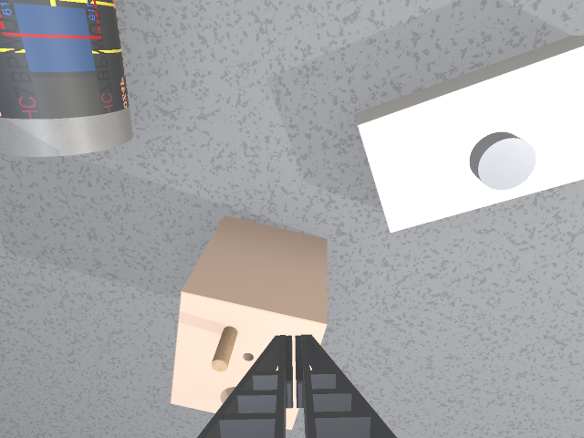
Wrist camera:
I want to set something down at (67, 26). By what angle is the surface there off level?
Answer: 54 deg.
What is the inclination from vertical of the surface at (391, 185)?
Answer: 90 deg.
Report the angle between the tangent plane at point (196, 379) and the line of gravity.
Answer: 90 deg.
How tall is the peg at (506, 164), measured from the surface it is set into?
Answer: 0.4 in.
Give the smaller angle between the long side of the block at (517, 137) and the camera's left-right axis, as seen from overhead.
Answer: 21 deg.
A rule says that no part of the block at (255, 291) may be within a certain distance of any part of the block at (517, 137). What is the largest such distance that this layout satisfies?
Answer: 1.4 in.
